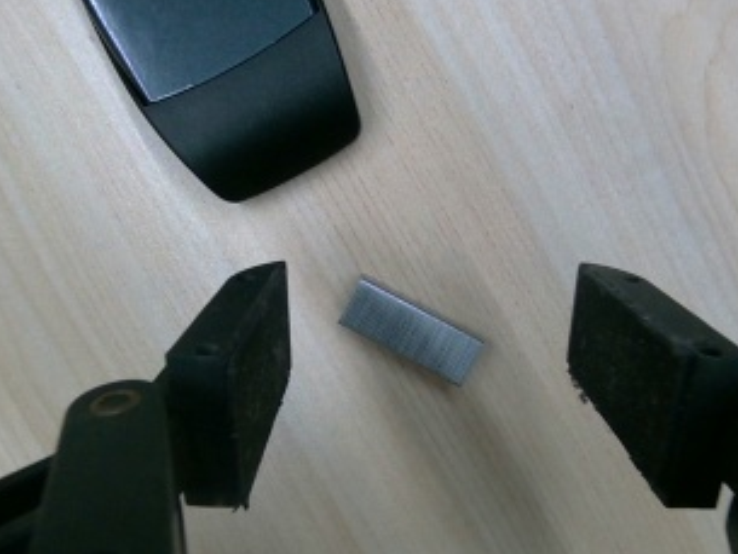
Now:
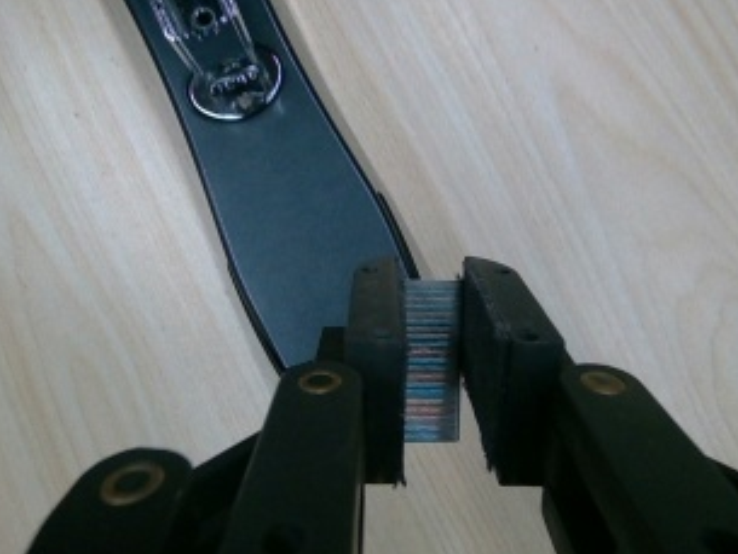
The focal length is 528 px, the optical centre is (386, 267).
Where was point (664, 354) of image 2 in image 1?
[639, 91]
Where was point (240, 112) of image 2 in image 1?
out of view
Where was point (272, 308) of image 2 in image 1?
[129, 32]
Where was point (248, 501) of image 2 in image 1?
on the gripper
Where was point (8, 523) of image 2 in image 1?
out of view
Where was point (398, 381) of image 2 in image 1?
on the gripper
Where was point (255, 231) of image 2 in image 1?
out of view
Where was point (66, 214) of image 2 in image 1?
out of view
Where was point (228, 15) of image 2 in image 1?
out of view
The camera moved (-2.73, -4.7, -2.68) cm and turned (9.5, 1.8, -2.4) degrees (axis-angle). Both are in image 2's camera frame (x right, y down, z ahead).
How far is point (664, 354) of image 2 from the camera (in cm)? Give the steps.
Match in image 1: (639, 91)
Lens distortion: small
Corrected for the turn = (639, 91) rotated by (-9.5, -1.8, 2.4) degrees = (615, 195)
Disparity in y = 195 - 354 = -159 px
Pixels from centre = 195 - 267 = -72 px
Depth = (focal length · move down - pixels from centre · move ahead) / disparity = (528 · (-4.7) - (-72) · (-2.68)) / (-159) = (-2481.6 - 192.96) / (-159) = -2674.56 / (-159) = 16.8 cm
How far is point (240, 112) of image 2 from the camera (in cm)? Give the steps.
Match in image 1: out of view, so can't triangulate
Estimated depth ≈ 15.3 cm
